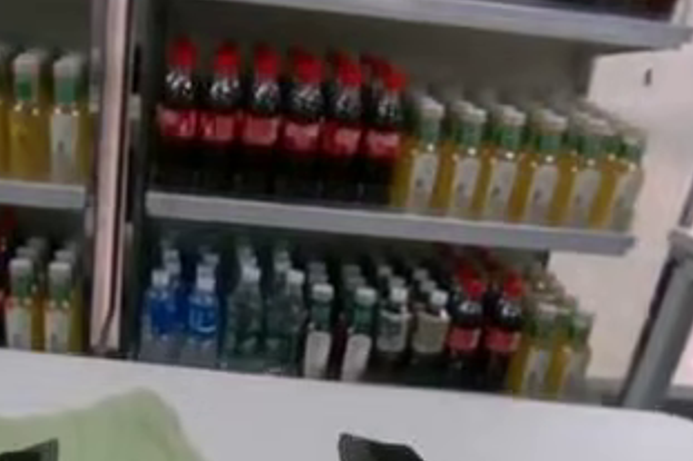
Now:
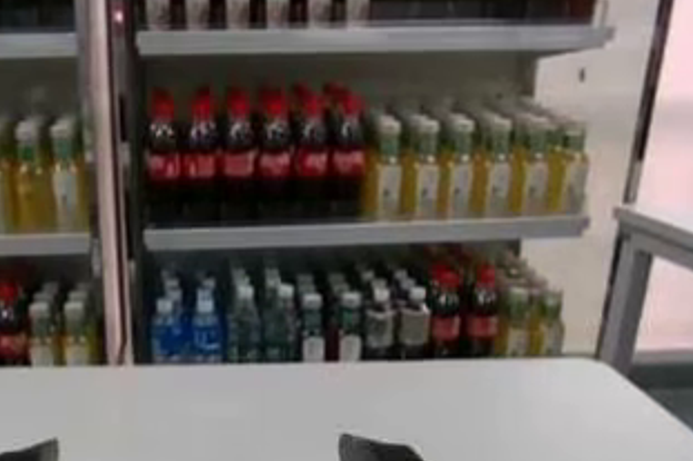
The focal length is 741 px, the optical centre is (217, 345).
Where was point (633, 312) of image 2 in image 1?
[676, 345]
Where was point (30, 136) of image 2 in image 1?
[29, 71]
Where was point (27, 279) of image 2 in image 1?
[11, 231]
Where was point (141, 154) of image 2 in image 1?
[153, 106]
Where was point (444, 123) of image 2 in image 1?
[491, 113]
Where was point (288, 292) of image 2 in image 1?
[297, 279]
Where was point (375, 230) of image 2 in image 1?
[399, 223]
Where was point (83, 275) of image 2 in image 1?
[74, 233]
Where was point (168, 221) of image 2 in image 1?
[174, 185]
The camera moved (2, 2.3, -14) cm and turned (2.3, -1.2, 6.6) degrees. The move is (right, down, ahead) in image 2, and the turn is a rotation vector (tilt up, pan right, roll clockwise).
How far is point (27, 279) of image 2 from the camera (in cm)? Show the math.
Match in image 1: (11, 231)
Lens distortion: small
With the camera's turn undone = (11, 231) rotated by (-2.3, 1.2, -6.6) degrees = (19, 285)
Parallax in x = 19 - 27 = -8 px, too small to triangulate
Depth by eye ≈ 161.8 cm
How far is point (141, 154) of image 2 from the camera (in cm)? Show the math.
Match in image 1: (153, 106)
Lens distortion: small
With the camera's turn undone = (153, 106) rotated by (-2.3, 1.2, -6.6) degrees = (144, 147)
Parallax in y = 147 - 154 = -7 px, too small to triangulate
Depth by eye ≈ 139.0 cm
